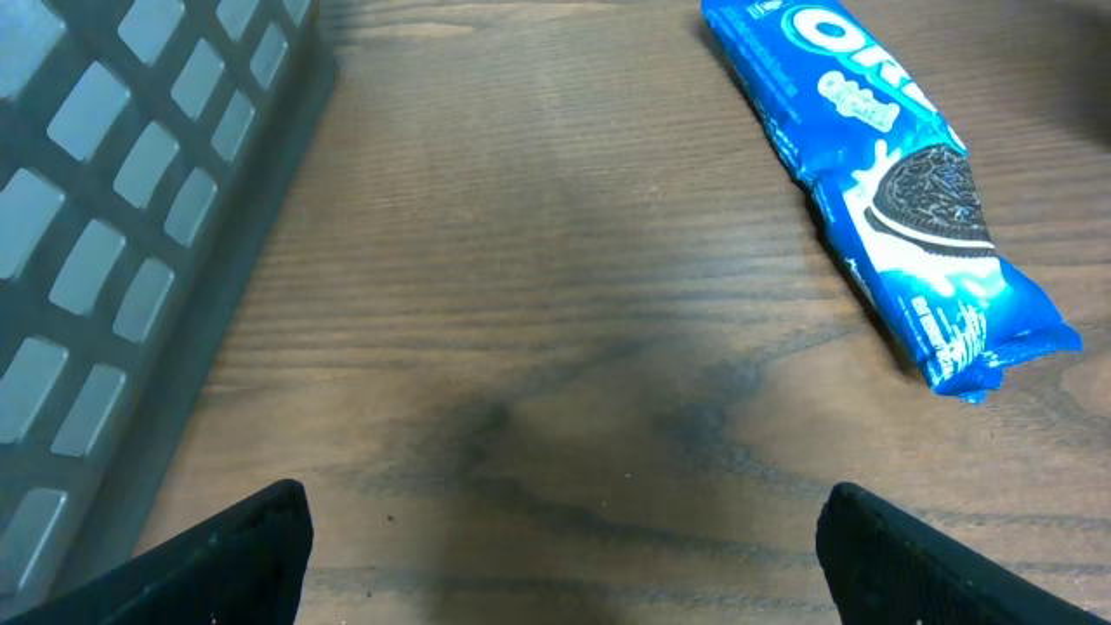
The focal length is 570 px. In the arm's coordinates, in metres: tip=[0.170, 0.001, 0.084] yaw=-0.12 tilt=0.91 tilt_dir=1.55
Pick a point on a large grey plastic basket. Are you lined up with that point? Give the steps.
Large grey plastic basket: at (164, 92)
Where the gripper would land if lowered straight down: (592, 545)
Error right in the picture ≈ -0.121 m
Error up in the picture ≈ 0.121 m
Picture right, in the arm's axes = (cos(yaw), sin(yaw)) = (cos(-0.12), sin(-0.12)) = (0.993, -0.120)
Picture up, in the arm's axes = (-sin(yaw), cos(yaw)) = (0.120, 0.993)
Move = error right · picture right + error up · picture up = -0.121 · (0.993, -0.120) + 0.121 · (0.120, 0.993) = (-0.106, 0.135) m
Target = tip + move = (0.170, 0.001) + (-0.106, 0.135) = (0.064, 0.136) m
Distance to move = √((-0.106)² + 0.135²) = 0.172 m
Lined up (within 0.02 m)? 0.172 ≥ 0.02, so no
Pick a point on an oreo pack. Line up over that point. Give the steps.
Oreo pack: at (865, 141)
Where the gripper would land if lowered straight down: (592, 545)
Error right in the picture ≈ 0.101 m
Error up in the picture ≈ 0.129 m
Picture right, in the arm's axes = (cos(yaw), sin(yaw)) = (cos(-0.12), sin(-0.12)) = (0.993, -0.120)
Picture up, in the arm's axes = (-sin(yaw), cos(yaw)) = (0.120, 0.993)
Move = error right · picture right + error up · picture up = 0.101 · (0.993, -0.120) + 0.129 · (0.120, 0.993) = (0.116, 0.116) m
Target = tip + move = (0.170, 0.001) + (0.116, 0.116) = (0.286, 0.117) m
Distance to move = √(0.116² + 0.116²) = 0.164 m
Already lined up (within 0.02 m)? 0.164 ≥ 0.02, so no
